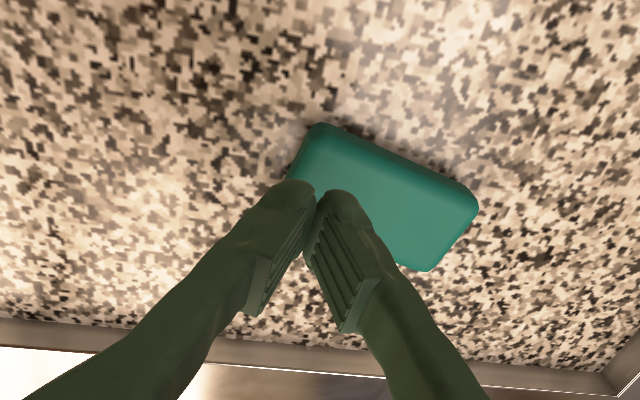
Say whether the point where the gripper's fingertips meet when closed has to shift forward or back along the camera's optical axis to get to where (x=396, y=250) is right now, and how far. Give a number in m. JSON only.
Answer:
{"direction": "forward", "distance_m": 0.061}

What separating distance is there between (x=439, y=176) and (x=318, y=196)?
0.206 ft

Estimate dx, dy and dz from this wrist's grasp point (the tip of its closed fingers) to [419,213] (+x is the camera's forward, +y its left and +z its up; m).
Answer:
(0.050, -0.052, 0.000)

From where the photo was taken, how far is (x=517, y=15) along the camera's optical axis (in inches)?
6.53

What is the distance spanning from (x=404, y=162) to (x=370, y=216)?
0.031 metres

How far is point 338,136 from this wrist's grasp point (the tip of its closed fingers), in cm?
5.0

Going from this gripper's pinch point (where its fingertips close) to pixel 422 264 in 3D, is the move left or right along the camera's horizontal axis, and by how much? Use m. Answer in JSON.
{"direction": "right", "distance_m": 0.058}

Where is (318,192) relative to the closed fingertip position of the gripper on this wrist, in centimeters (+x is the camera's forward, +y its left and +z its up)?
(4.1, -0.3, 1.0)

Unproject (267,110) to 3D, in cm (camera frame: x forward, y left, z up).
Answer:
(18.2, 2.5, 4.3)

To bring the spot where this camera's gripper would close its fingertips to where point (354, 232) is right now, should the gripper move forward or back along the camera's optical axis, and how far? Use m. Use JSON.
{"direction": "back", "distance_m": 0.021}

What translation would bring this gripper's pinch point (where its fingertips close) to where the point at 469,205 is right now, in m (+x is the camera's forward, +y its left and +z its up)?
(0.051, -0.077, 0.004)

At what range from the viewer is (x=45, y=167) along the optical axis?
19.2 centimetres

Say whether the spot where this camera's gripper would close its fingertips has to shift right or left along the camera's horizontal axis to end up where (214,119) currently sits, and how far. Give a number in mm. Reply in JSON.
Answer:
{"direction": "left", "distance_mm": 47}

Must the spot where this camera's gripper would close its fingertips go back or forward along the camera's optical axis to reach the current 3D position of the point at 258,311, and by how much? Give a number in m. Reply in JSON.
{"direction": "back", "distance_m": 0.033}

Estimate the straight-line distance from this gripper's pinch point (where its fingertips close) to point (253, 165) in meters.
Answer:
0.072

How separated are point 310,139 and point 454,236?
8.9 cm

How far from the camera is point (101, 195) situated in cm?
20.1

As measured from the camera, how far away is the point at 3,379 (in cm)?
24.3

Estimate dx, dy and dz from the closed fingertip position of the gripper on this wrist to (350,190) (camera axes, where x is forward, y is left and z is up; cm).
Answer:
(4.1, -1.8, 1.1)

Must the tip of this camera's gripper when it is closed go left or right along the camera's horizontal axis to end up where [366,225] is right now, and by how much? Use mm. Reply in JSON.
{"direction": "right", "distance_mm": 19}
